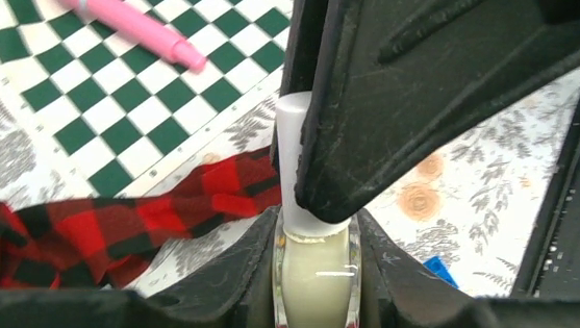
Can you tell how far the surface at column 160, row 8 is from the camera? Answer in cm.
Approximately 58.0 centimetres.
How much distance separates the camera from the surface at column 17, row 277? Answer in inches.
Approximately 14.7 inches.
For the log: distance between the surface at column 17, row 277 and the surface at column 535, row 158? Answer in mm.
Approximately 488 millimetres.
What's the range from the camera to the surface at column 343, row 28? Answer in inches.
Approximately 3.1 inches.
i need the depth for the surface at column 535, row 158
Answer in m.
Approximately 0.445 metres.
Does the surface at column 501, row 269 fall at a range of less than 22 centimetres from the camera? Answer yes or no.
No.
